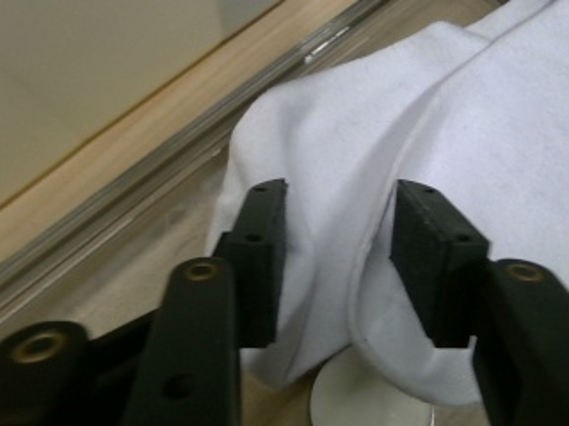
<question>Compute the depth of point [335, 389] in camera coordinates.
A: 2.1 inches
B: 4.4 inches</question>
<answer>B</answer>
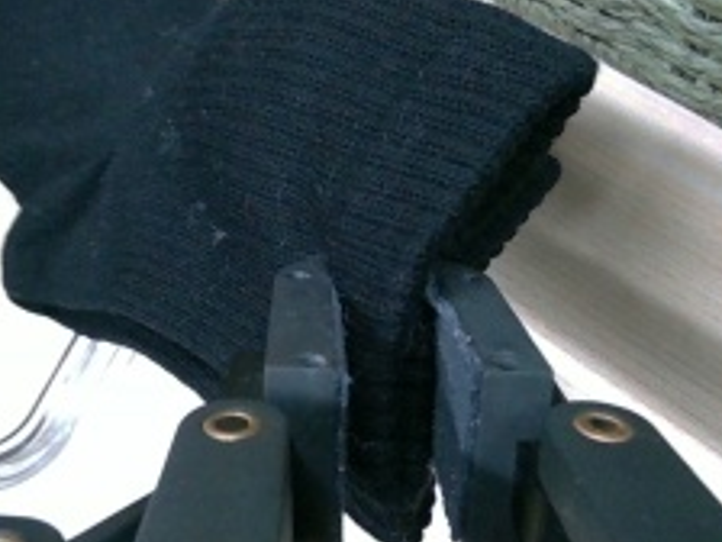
<question>Compute the depth of point [478, 417] in camera coordinates.
A: 2.9 inches
B: 1.9 inches</question>
<answer>A</answer>
